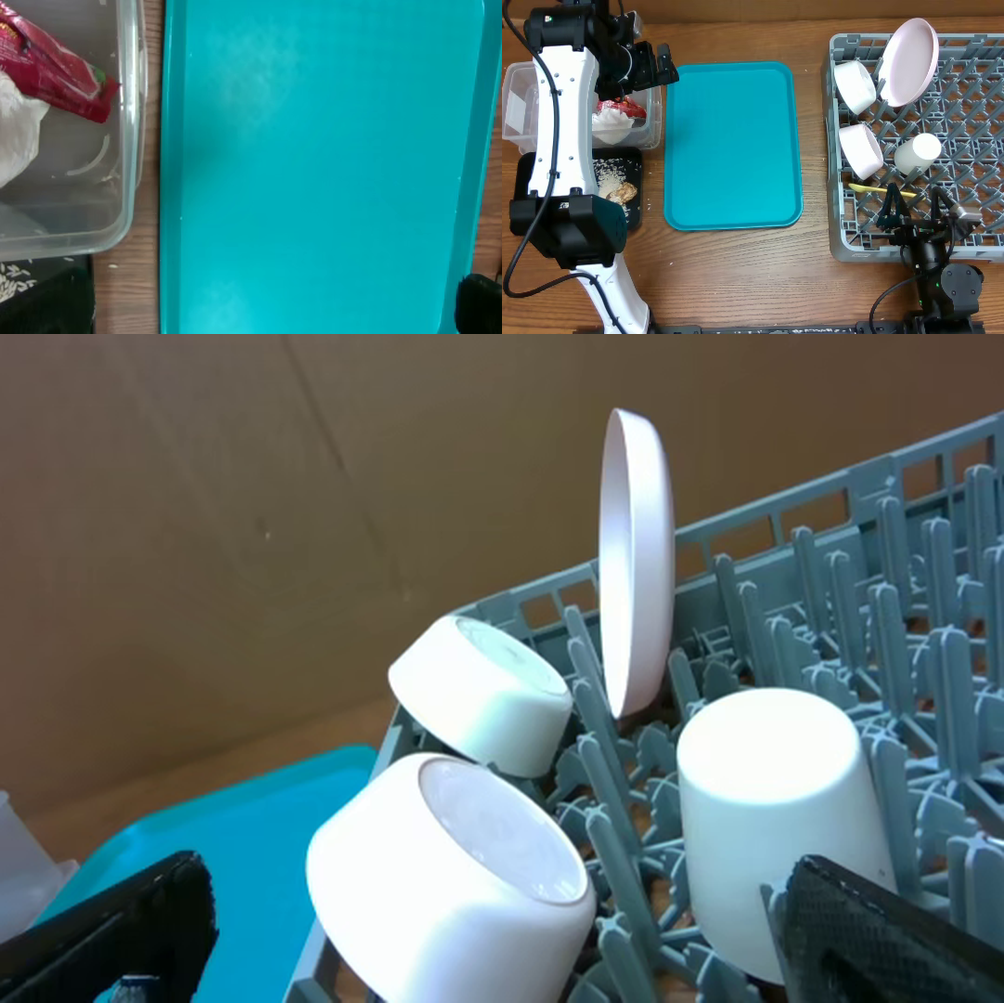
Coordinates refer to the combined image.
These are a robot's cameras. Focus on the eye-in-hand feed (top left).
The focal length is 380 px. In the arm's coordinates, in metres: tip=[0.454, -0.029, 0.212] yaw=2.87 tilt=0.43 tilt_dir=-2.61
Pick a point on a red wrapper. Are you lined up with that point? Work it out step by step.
Red wrapper: pixel (28, 41)
Going straight down, the gripper lands at: (190, 156)
Gap right in the picture ~ -0.097 m
Gap up in the picture ~ 0.078 m
Picture right, in the arm's axes = (cos(yaw), sin(yaw)) = (cos(2.87), sin(2.87)) = (-0.963, 0.268)
Picture up, in the arm's axes = (-sin(yaw), cos(yaw)) = (-0.268, -0.963)
Move = gap right * picture right + gap up * picture up = -0.097 * (-0.963, 0.268) + 0.078 * (-0.268, -0.963) = (0.073, -0.101) m
Target = tip + move = (0.454, -0.029) + (0.073, -0.101) = (0.527, -0.130) m
Length of the move = sqrt(0.073**2 + (-0.101)**2) = 0.125 m
Lined up (within 0.02 m)? 0.125 >= 0.02, so no
